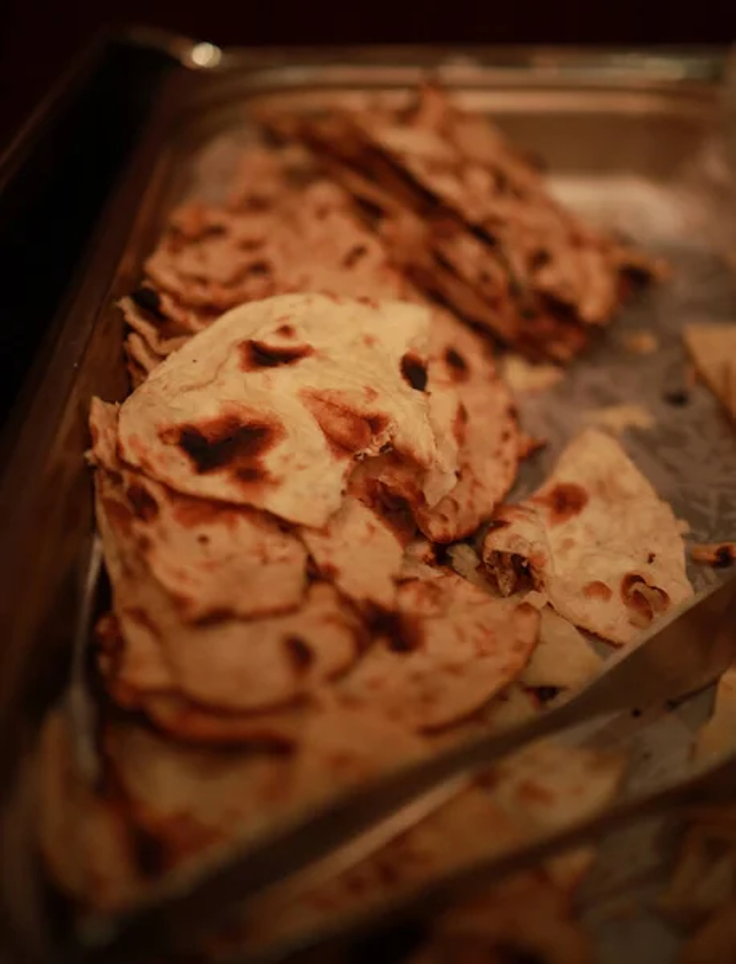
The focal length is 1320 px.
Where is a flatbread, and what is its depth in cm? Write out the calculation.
Location: (476, 222)
Edges: (273, 119), (608, 318)
Size in pixels = √((608 − 273)² + (318 − 119)²) = 390 px
Real size ≈ 17.9 cm
Distance from the camera = focal length × real size / size in pixels = 1320 × 17.9 / 390 = 60.6 cm
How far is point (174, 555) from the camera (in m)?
0.43
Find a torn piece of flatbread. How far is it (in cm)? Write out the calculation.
Location: (286, 405)
Edges: (119, 437), (425, 363)
Size in pixels = √((425 − 119)² + (437 − 363)²) = 315 px
Real size ≈ 11.4 cm
Distance from the camera = focal length × real size / size in pixels = 1320 × 11.4 / 315 = 47.8 cm
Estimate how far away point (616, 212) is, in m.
0.72
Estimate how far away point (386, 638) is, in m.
0.43
